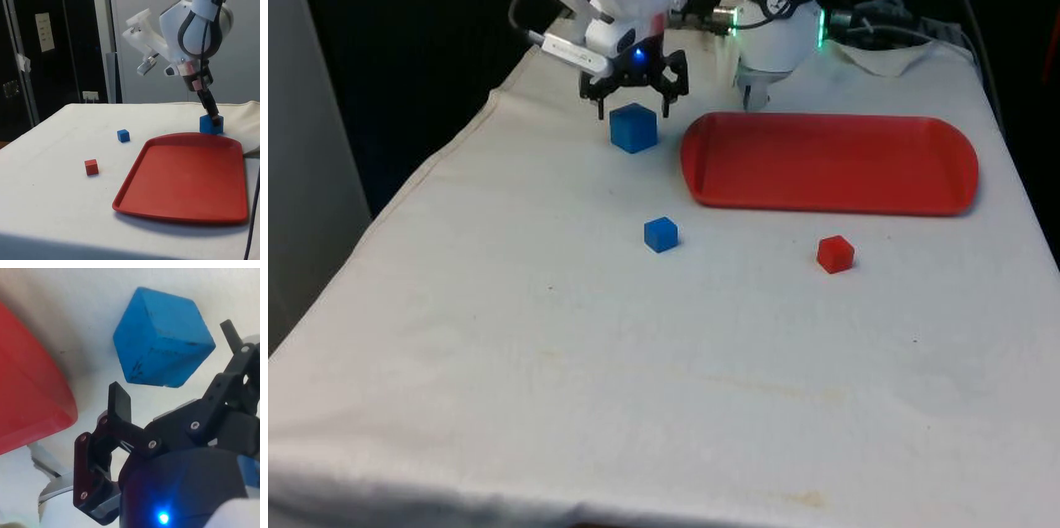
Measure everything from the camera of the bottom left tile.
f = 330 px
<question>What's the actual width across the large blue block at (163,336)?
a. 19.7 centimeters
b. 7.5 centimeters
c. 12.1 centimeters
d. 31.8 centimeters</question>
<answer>b. 7.5 centimeters</answer>
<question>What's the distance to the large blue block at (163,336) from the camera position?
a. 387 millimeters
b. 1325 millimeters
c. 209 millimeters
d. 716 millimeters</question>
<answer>c. 209 millimeters</answer>
